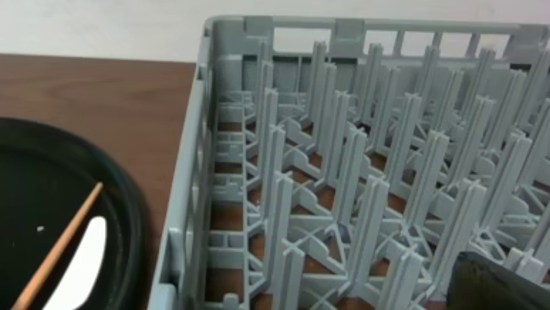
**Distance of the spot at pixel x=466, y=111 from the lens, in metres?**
0.488 metres

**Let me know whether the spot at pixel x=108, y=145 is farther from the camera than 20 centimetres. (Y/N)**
Y

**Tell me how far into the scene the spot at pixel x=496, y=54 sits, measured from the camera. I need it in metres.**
0.508 metres

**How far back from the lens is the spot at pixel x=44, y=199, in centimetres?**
35.4 centimetres

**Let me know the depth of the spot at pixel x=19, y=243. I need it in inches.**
12.3 inches

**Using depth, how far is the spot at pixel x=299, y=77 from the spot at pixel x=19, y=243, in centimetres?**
31.3 centimetres

